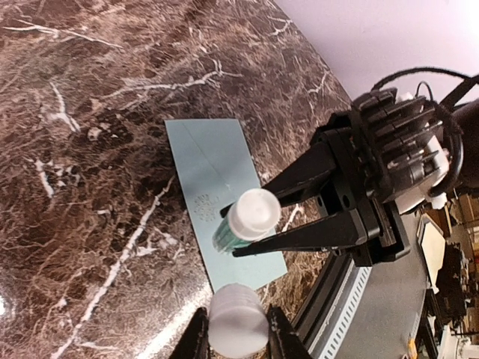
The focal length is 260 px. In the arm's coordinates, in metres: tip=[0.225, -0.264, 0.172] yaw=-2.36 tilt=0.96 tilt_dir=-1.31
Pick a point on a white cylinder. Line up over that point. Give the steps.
White cylinder: at (238, 330)
Spot straight below the gripper: (239, 316)
Error right in the image ≈ -0.007 m
Error up in the image ≈ -0.004 m
Image right, in the arm's axes = (cos(yaw), sin(yaw)) = (cos(-2.36), sin(-2.36)) = (-0.710, -0.704)
Image up, in the arm's axes = (-sin(yaw), cos(yaw)) = (0.704, -0.710)
Move = error right × image right + error up × image up = -0.007 × (-0.710, -0.704) + (-0.004) × (0.704, -0.710) = (0.002, 0.008) m
New position = tip + move = (0.225, -0.264) + (0.002, 0.008) = (0.227, -0.256) m
Length of the move = √(0.002² + 0.008²) = 0.008 m
Lined up before the move (within 0.02 m)? 0.008 < 0.02, so yes
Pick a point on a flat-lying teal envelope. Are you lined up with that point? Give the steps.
Flat-lying teal envelope: at (215, 167)
Spot straight below the gripper: (239, 316)
Error right in the image ≈ 0.077 m (measured in the arm's xy plane; from this camera angle, the point appears left of the landing spot)
Error up in the image ≈ 0.142 m
Image right, in the arm's axes = (cos(yaw), sin(yaw)) = (cos(-2.36), sin(-2.36)) = (-0.710, -0.704)
Image up, in the arm's axes = (-sin(yaw), cos(yaw)) = (0.704, -0.710)
Move = error right × image right + error up × image up = 0.077 × (-0.710, -0.704) + 0.142 × (0.704, -0.710) = (0.045, -0.155) m
New position = tip + move = (0.225, -0.264) + (0.045, -0.155) = (0.270, -0.419) m
Length of the move = √(0.045² + (-0.155)²) = 0.161 m
Lined up (within 0.02 m)? 0.161 ≥ 0.02, so no
